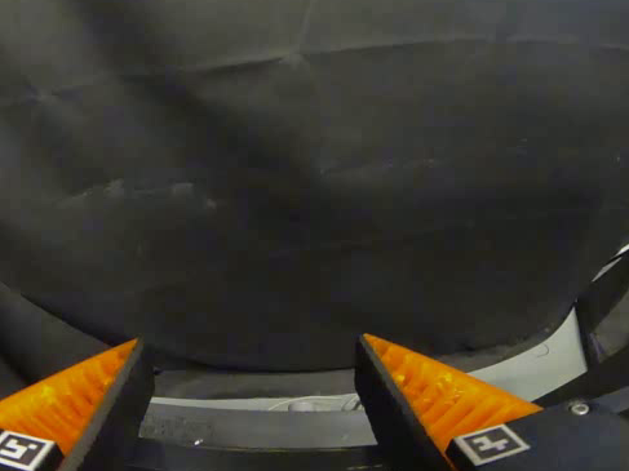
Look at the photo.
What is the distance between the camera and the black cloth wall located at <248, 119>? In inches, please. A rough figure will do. About 21in
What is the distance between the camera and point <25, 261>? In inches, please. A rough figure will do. About 23in
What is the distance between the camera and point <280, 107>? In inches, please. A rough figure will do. About 21in
